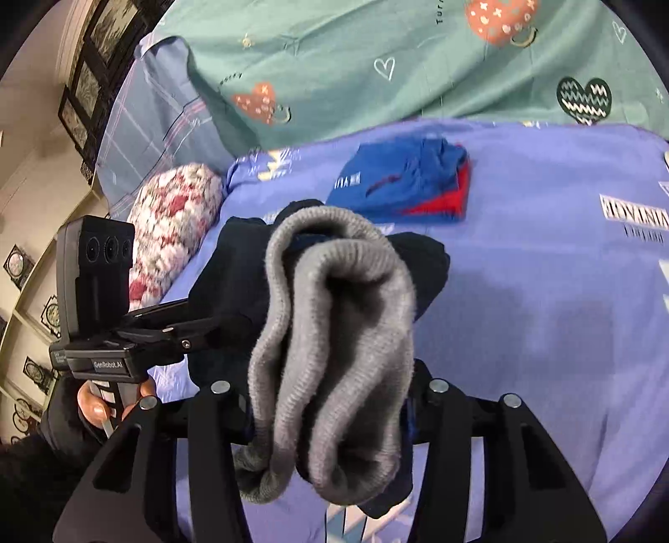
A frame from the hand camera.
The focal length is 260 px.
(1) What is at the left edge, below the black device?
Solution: It's a person's hand, coming out of a dark sleeve.
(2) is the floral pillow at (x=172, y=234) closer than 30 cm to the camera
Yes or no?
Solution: no
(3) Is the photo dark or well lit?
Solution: Well lit
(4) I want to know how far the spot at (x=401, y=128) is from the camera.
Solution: The scene depth at the spot at (x=401, y=128) is 44.1 cm.
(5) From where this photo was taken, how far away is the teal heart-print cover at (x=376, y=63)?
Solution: The camera sees the teal heart-print cover at (x=376, y=63) at a depth of 37.4 cm.
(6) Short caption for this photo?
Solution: Grippers handling folded clothing over a bed
